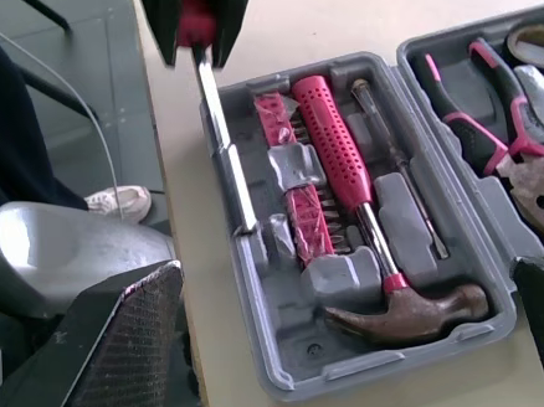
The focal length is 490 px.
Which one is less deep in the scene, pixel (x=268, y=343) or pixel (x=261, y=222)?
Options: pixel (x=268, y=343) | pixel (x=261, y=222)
pixel (x=268, y=343)
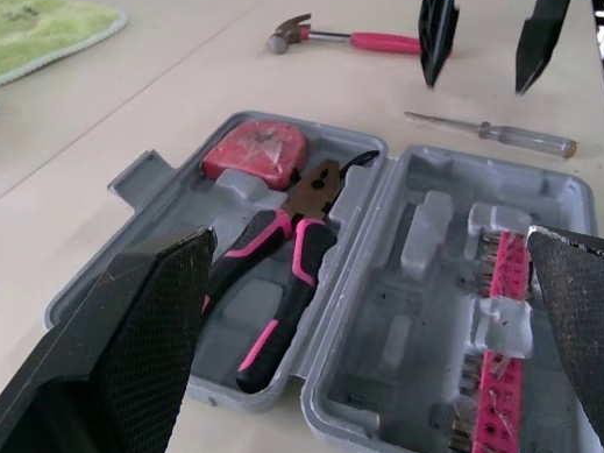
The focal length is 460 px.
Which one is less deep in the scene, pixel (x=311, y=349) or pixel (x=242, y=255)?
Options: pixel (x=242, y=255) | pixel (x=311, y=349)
pixel (x=311, y=349)
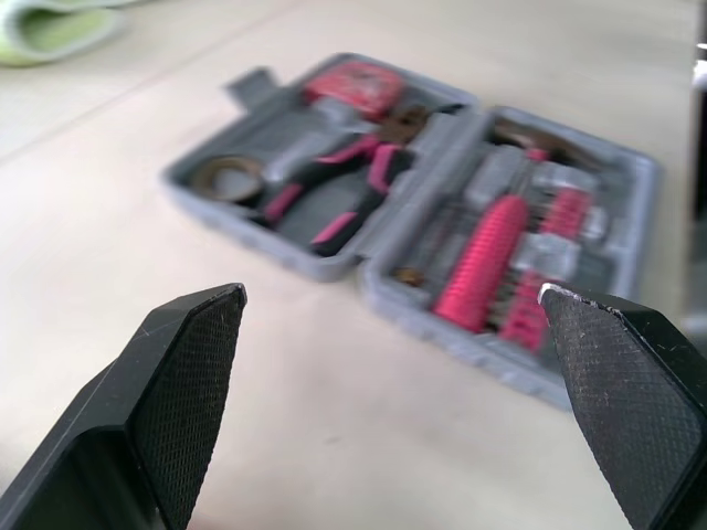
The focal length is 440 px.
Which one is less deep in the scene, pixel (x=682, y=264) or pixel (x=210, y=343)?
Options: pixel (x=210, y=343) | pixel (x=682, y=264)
pixel (x=210, y=343)
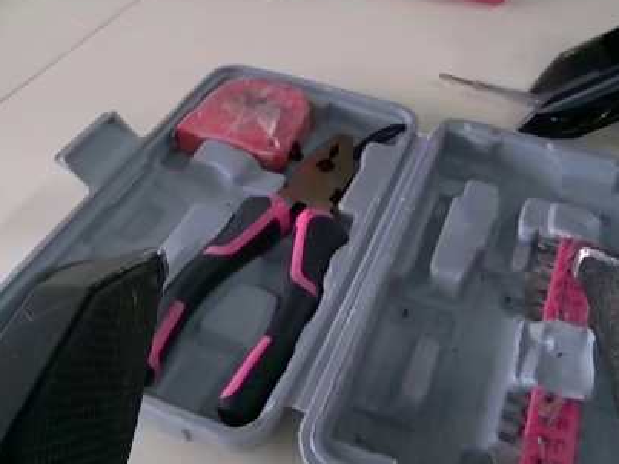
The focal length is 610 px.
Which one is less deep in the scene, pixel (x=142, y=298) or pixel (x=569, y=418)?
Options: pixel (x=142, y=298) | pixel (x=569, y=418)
pixel (x=142, y=298)
